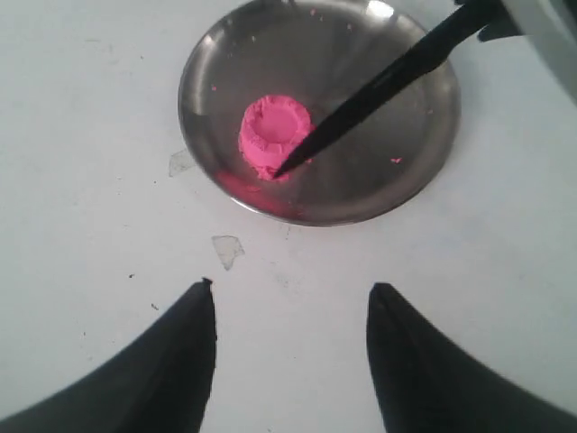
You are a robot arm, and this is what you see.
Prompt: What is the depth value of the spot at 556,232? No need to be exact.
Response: 374 mm

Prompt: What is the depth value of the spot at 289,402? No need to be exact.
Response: 327 mm

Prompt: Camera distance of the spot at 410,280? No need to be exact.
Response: 361 mm

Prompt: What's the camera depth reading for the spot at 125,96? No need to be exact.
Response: 435 mm

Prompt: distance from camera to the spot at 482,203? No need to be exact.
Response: 385 mm

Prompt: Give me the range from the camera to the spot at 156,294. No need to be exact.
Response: 360 mm

